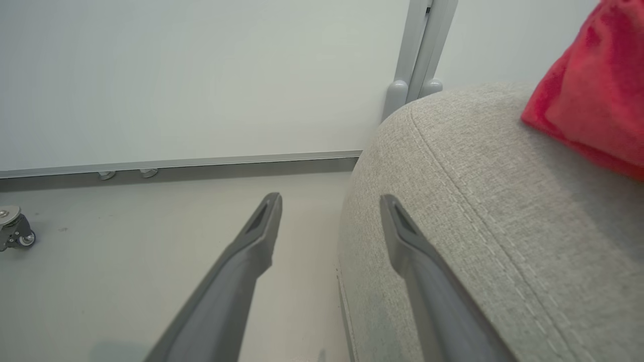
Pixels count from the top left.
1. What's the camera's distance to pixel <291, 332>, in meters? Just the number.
0.339
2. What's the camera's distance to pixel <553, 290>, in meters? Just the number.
0.085
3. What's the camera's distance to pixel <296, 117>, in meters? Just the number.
0.455
